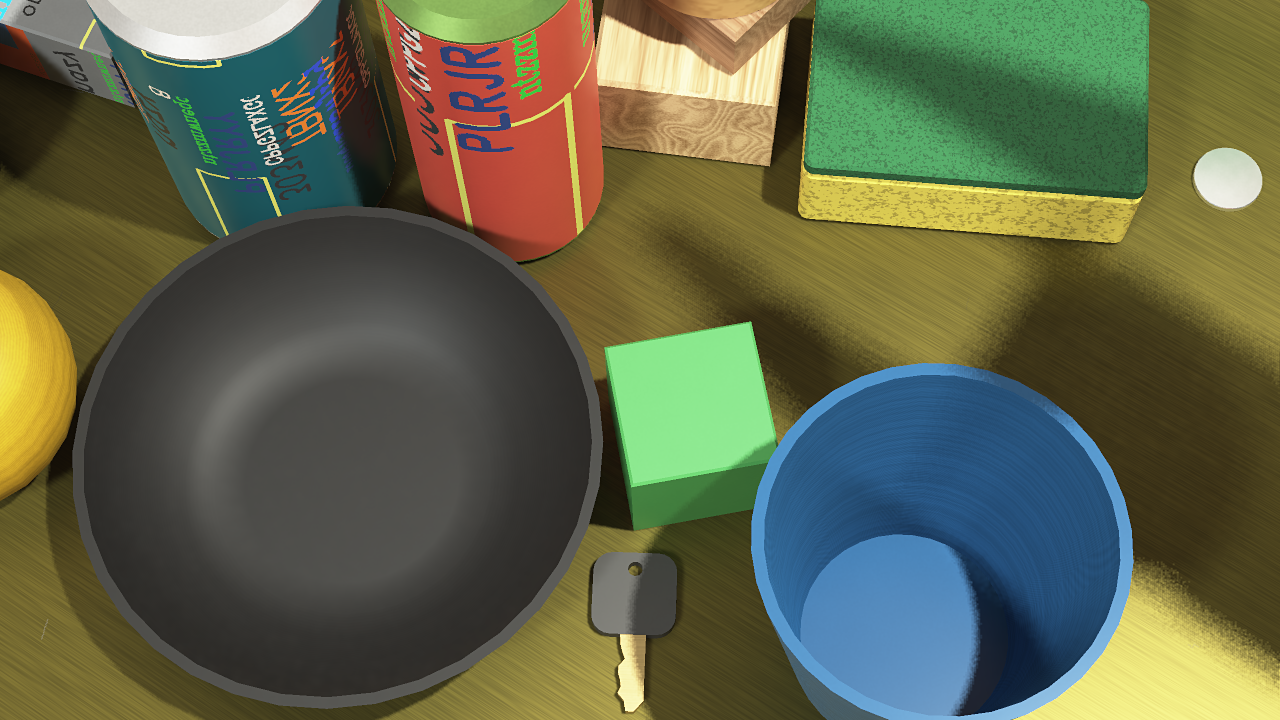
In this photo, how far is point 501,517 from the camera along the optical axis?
591 mm

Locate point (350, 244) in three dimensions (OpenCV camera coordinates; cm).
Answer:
(-8.1, -3.2, 60.4)

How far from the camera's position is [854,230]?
629 mm

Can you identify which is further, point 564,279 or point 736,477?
point 564,279

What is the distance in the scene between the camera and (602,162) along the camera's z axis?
62.2 centimetres

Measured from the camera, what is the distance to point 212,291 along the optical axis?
1.968ft

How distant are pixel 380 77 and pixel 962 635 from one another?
0.223 meters

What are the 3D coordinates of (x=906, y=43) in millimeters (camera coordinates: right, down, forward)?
(76, -90, 611)

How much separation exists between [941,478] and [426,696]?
150 millimetres

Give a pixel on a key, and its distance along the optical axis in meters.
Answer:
(634,611), 0.585 meters

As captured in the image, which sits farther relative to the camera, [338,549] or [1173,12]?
[1173,12]

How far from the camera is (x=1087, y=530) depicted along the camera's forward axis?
519 millimetres

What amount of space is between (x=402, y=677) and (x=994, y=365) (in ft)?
0.624

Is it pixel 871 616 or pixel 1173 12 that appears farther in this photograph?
pixel 1173 12

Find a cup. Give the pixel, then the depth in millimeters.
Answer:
[940,547], 590 millimeters

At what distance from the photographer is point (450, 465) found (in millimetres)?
600

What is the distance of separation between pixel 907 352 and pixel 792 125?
79 mm

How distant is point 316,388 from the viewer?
60.9 centimetres

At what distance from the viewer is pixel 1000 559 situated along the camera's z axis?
0.574 metres
